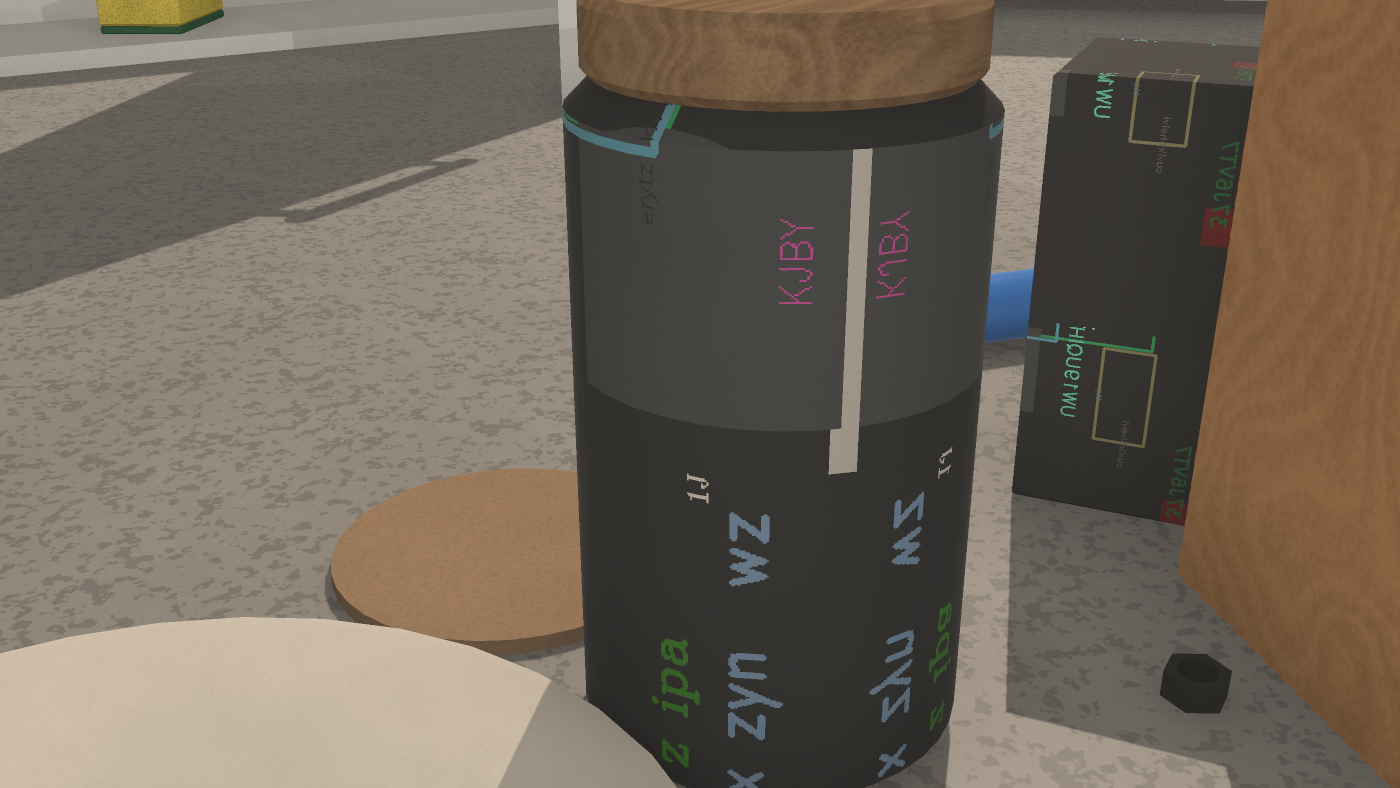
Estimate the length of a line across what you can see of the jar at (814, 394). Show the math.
True span ≈ 7.4 cm
Edge pixels: (574, 394), (979, 394)
Apparent span = 979 − 574 = 405 px
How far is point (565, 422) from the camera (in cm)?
43.5
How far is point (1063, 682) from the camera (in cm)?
30.6
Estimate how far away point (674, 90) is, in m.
0.216
